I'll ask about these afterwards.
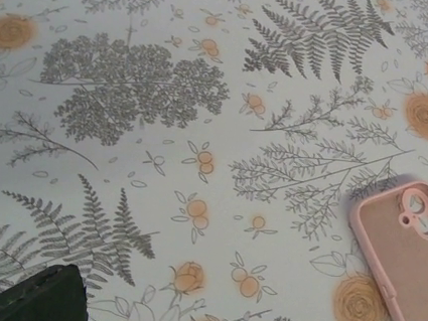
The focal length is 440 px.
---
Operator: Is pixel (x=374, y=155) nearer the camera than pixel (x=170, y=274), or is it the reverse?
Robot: Pixel (x=170, y=274).
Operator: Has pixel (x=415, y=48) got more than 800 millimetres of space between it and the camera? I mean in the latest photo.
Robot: No.
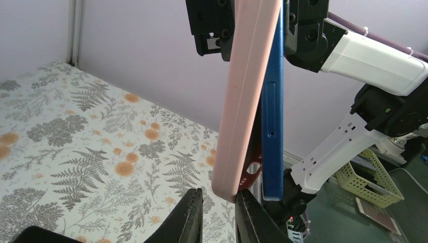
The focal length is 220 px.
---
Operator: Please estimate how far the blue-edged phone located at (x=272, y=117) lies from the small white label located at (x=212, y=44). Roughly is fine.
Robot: ~124 millimetres.
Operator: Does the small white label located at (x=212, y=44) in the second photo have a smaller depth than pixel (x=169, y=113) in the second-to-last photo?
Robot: Yes.
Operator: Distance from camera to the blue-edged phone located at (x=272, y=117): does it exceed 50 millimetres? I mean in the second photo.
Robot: Yes.
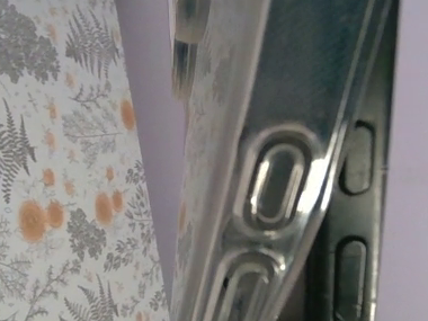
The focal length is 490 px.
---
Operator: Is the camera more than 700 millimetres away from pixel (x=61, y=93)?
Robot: No.
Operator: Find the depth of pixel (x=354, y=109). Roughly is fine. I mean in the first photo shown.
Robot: ~344 millimetres.
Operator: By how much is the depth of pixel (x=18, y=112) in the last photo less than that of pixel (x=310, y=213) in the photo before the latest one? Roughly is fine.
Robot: 186 millimetres.
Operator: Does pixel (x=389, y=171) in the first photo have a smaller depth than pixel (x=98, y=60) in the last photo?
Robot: Yes.
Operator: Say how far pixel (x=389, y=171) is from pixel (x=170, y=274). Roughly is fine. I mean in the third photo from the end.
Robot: ~180 millimetres.
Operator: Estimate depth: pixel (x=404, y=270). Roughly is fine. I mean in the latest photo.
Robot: ~729 millimetres.
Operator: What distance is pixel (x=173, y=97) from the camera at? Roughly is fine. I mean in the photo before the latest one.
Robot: ~798 millimetres.
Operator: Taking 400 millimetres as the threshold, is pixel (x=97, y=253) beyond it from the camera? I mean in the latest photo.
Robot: Yes.
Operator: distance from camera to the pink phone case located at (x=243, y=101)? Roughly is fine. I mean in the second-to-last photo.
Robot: ~73 millimetres.
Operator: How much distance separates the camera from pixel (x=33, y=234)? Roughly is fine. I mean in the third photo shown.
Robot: ~462 millimetres.
